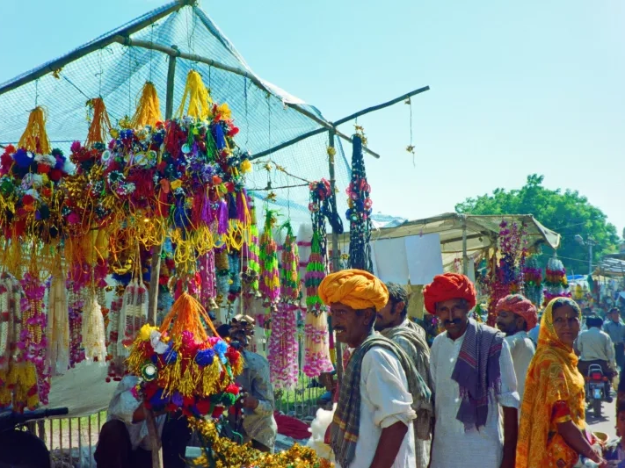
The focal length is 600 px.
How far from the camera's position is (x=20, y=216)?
368 centimetres

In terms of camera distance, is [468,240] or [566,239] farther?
[566,239]

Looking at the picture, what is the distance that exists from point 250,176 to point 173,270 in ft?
8.09

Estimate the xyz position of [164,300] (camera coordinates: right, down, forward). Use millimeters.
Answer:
(-1133, 512, 4591)

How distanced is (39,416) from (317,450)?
9.32 feet

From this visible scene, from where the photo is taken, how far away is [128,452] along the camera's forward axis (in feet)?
14.3

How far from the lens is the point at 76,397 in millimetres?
6398

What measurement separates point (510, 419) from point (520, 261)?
27.9 ft

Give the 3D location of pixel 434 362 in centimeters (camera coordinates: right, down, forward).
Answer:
(65, 69, 325)

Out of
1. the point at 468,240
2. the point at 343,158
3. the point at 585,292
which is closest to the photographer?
the point at 343,158

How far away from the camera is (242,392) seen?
3.85 meters

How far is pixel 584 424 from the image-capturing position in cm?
370

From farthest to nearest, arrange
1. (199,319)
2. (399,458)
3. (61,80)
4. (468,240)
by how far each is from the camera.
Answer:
(468,240), (61,80), (199,319), (399,458)

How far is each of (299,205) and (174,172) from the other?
184 inches

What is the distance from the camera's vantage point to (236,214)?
3.54m

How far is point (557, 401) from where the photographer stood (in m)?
3.50

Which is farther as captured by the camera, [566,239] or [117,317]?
[566,239]

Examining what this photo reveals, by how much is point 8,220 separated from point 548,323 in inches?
136

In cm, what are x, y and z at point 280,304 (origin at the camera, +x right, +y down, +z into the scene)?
(-39, 87, 747)

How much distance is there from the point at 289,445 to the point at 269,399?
5.20ft

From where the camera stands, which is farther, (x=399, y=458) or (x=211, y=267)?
(x=211, y=267)

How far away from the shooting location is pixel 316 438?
3.64 m

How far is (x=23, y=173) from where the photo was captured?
373 centimetres
